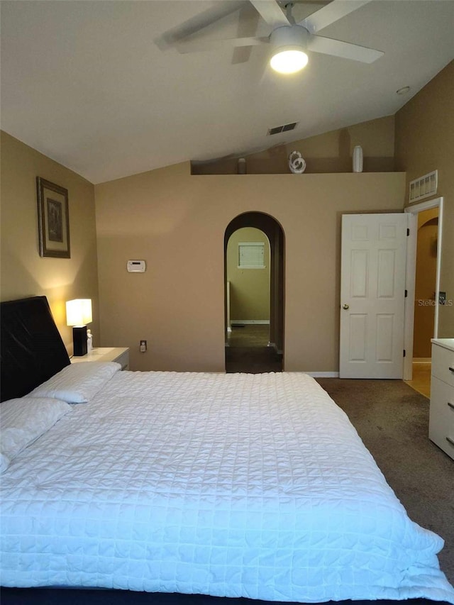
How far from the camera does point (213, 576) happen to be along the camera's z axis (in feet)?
3.86

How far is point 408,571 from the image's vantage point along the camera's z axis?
1.21 metres

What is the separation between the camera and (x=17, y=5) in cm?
157

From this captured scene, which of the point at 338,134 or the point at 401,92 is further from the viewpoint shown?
the point at 338,134

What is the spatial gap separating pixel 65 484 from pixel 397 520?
1.19 m

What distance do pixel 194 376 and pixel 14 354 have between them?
1176 millimetres

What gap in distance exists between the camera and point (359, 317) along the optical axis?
4.34m

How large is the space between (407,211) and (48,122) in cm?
381

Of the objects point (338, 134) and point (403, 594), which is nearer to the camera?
point (403, 594)

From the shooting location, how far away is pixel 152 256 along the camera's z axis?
14.3 feet

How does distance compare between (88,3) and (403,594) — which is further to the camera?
(88,3)

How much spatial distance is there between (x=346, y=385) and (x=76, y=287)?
3.21 meters

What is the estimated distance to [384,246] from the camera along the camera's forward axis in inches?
168

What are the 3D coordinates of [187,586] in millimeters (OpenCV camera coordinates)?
(-131, 943, 1181)

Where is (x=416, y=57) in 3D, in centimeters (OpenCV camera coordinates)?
(166, -216, 313)

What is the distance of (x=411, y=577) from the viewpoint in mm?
1208

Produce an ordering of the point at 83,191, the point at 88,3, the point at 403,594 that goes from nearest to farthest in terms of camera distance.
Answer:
the point at 403,594 → the point at 88,3 → the point at 83,191

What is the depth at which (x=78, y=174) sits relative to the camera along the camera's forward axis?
379 cm

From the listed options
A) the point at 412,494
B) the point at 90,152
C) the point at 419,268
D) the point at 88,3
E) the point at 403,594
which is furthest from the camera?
the point at 419,268

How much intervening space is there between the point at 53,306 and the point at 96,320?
1212 mm

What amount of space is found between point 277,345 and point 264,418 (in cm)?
411

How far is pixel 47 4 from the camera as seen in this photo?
160cm

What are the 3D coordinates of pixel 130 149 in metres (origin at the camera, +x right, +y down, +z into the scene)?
(-0.95, -1.51, 3.50)
